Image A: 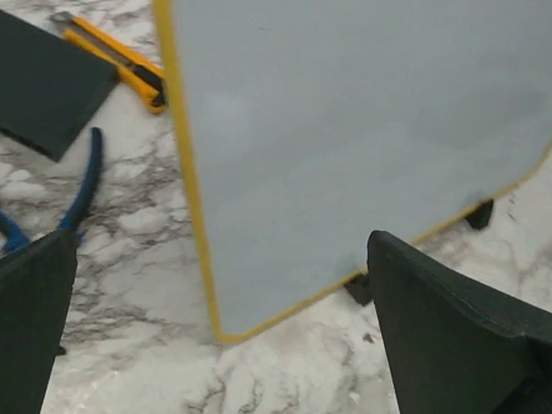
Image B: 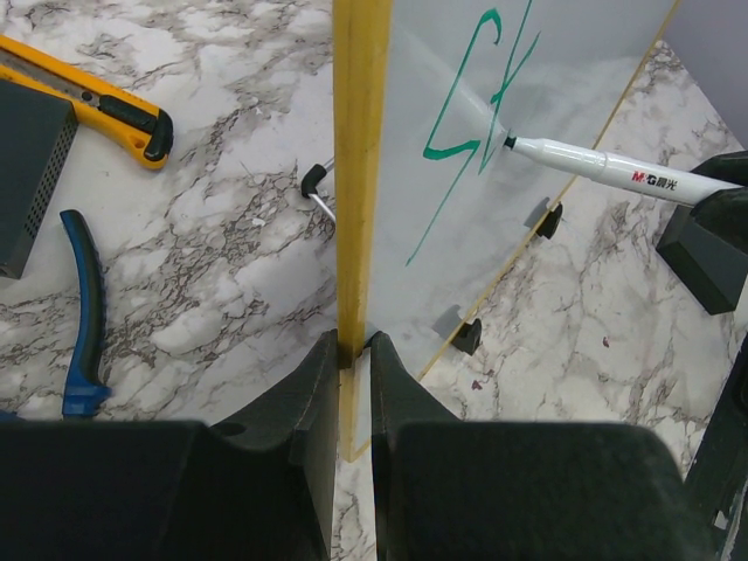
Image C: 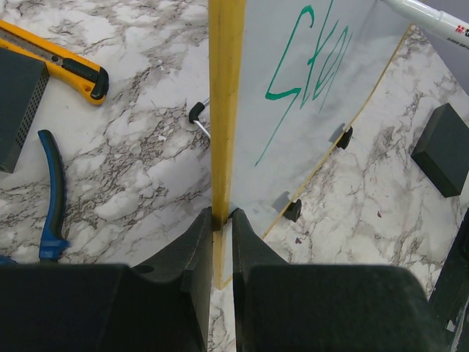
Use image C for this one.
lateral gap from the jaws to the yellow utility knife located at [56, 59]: Left: 163 millimetres
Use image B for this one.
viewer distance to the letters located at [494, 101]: 110 millimetres
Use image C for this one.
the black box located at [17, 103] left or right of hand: Left
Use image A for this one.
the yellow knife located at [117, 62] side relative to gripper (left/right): Left
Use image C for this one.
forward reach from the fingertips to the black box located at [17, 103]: 120 millimetres
